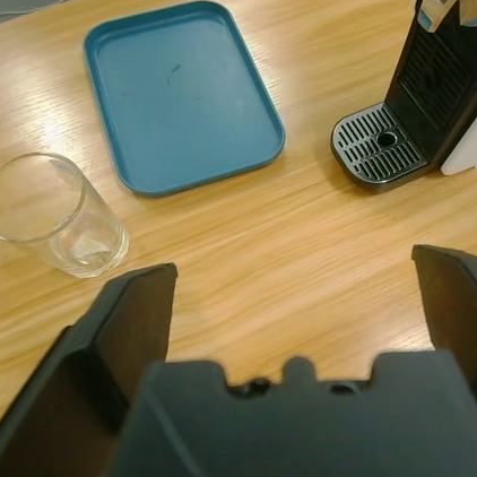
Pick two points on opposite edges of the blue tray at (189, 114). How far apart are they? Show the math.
Real span ≈ 17.3 cm
Opposite edges: (103, 117), (258, 73)
Apparent span = √((258 − 103)² + (117 − 73)²) = 161 px
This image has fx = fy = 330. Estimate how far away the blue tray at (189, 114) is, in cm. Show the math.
Depth = focal length × real span / apparent span = 330 × 17.3 / 161 = 35.5 cm
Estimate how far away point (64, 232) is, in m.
0.229
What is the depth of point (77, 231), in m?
0.237
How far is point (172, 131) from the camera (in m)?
0.349
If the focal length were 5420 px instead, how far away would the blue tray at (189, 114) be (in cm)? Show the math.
Depth = focal length × real span / apparent span = 5420 × 17.3 / 161 = 582.4 cm
